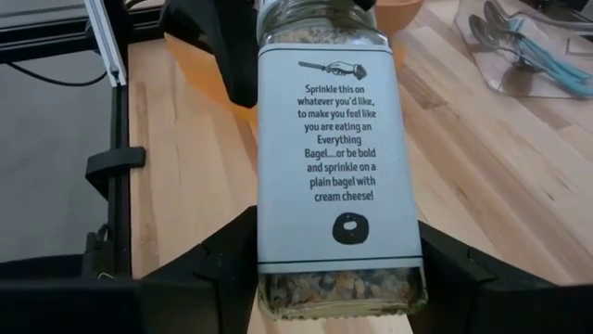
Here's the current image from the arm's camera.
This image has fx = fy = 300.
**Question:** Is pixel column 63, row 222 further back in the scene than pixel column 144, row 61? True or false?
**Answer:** True.

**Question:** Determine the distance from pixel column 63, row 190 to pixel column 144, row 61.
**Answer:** The distance is about 1200 millimetres.

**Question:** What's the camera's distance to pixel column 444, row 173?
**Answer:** 332 millimetres or so.

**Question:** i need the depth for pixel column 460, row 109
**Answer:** The depth is 396 millimetres.

